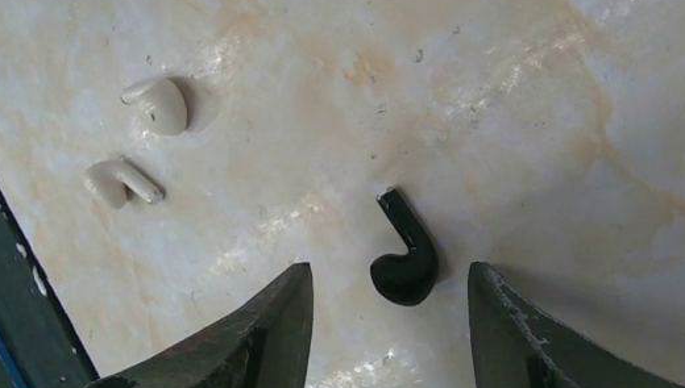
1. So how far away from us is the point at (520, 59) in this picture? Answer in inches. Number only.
5.1
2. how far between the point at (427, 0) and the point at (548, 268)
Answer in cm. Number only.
7.3
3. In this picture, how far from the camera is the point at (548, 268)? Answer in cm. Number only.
13.7
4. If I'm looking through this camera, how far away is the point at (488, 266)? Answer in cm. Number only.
13.6
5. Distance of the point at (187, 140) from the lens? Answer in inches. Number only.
7.9
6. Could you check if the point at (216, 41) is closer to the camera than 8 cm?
No.
